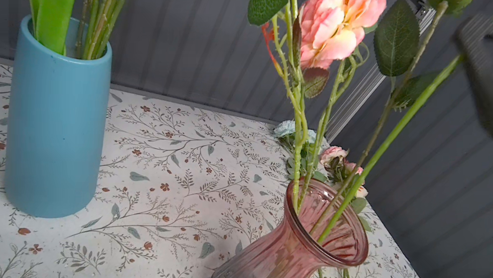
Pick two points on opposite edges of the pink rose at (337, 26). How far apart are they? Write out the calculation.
True size ≈ 5.0 cm
Endpoints: (306, 2), (358, 43)
Size in the image = √((358 − 306)² + (43 − 2)²) = 66 px
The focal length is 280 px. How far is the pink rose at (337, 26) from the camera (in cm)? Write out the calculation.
Depth = focal length × true size / size in the image = 280 × 5.0 / 66 = 21.2 cm
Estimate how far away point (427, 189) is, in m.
0.753
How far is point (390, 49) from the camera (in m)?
0.249
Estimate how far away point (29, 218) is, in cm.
34.6
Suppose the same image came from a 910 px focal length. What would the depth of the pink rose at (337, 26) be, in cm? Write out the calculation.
Depth = focal length × true size / size in the image = 910 × 5.0 / 66 = 68.9 cm
